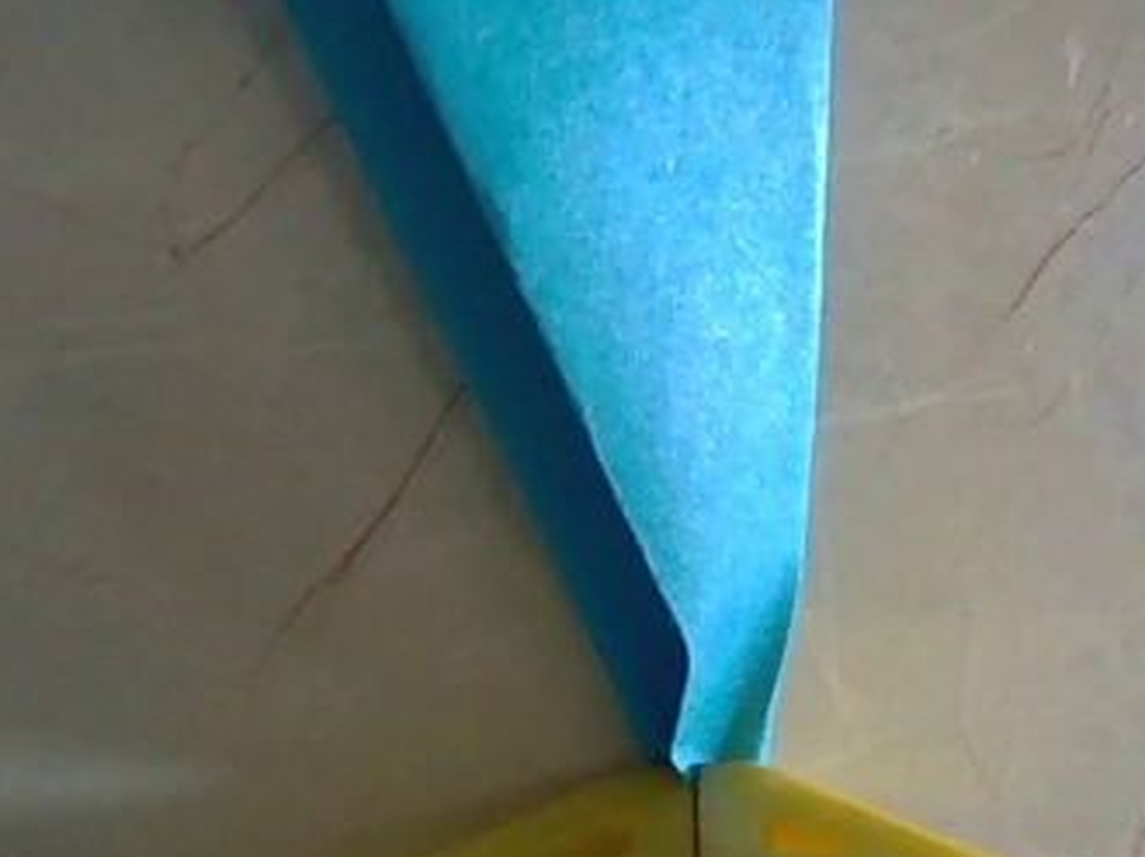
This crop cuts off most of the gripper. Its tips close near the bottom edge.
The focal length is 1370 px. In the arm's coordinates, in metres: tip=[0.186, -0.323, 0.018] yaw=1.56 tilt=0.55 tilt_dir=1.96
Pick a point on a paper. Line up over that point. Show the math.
Paper: pixel (601, 12)
Spot straight below the gripper: (682, 827)
Offset right in the image ≈ -0.007 m
Offset up in the image ≈ 0.056 m
Image right, in the arm's axes = (cos(yaw), sin(yaw)) = (cos(1.56), sin(1.56)) = (0.011, 1.000)
Image up, in the arm's axes = (-sin(yaw), cos(yaw)) = (-1.000, 0.011)
Move = offset right × image right + offset up × image up = -0.007 × (0.011, 1.000) + 0.056 × (-1.000, 0.011) = (-0.056, -0.006) m
New position = tip + move = (0.186, -0.323) + (-0.056, -0.006) = (0.130, -0.329) m
Length of the move = √((-0.056)² + (-0.006)²) = 0.056 m
Lined up before the move (within 0.02 m)? 0.056 ≥ 0.02, so no
